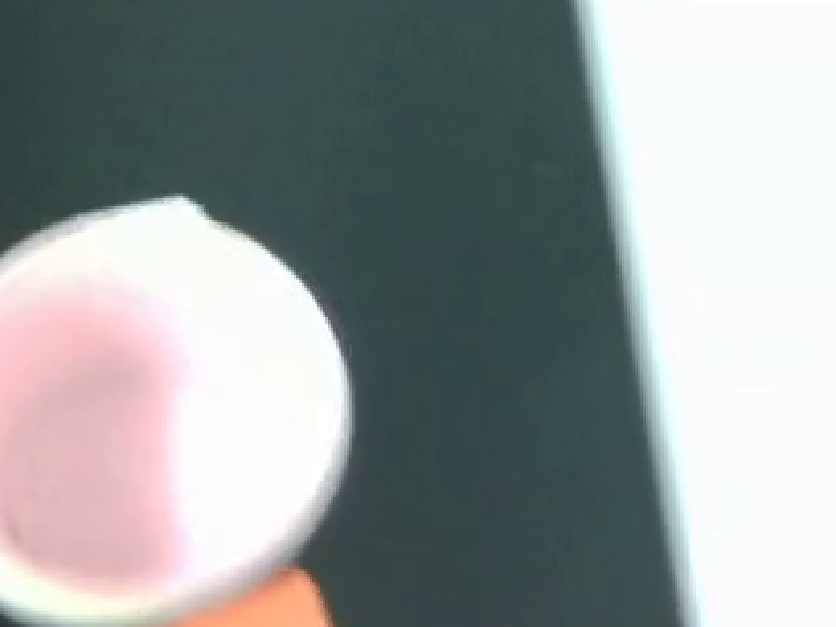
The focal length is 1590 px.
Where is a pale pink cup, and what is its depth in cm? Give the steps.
Position in the image: (133, 443)
Endpoints: (45, 233), (210, 603)
Size in pixels = √((210 - 45)² + (603 - 233)²) = 405 px
Physical size ≈ 11.1 cm
Distance = focal length · physical size / size in pixels = 1590 · 11.1 / 405 = 43.6 cm
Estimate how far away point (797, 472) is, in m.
0.560
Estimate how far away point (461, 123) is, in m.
0.572
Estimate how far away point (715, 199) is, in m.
0.596
